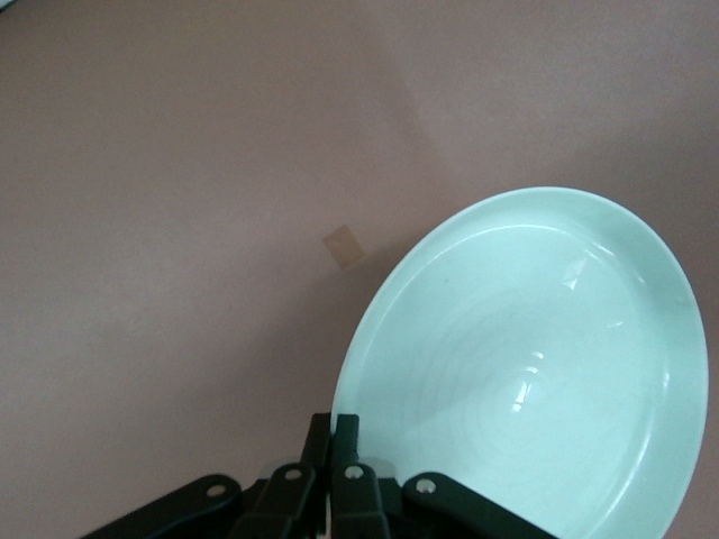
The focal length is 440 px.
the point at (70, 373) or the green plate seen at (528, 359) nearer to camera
It's the green plate seen at (528, 359).
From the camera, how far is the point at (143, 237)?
The point at (143, 237) sits about 365 millimetres away.
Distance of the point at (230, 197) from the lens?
Around 349 millimetres.
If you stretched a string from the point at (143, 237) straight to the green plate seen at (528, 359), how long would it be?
Approximately 321 millimetres.
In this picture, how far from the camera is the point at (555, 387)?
That's 183 millimetres.
